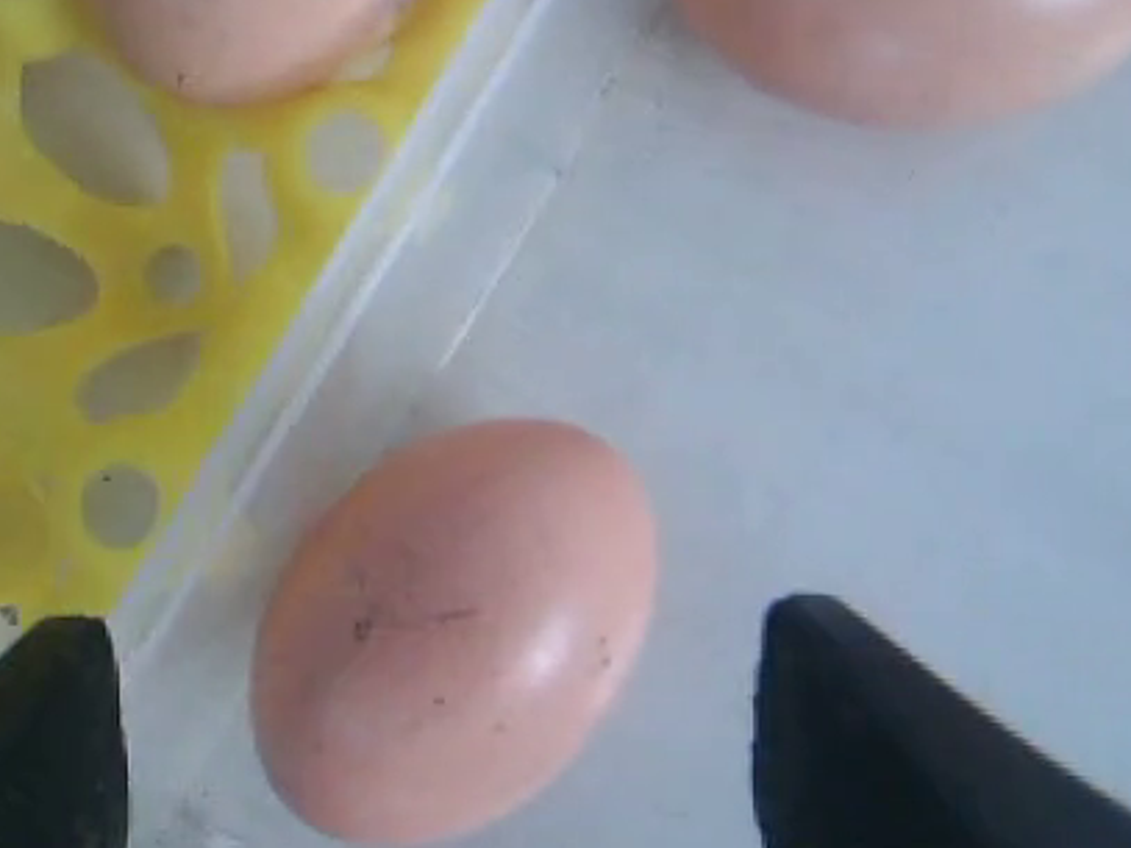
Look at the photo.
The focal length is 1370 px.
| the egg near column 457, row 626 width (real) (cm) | 4.3 |
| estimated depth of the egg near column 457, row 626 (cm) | 15.6 |
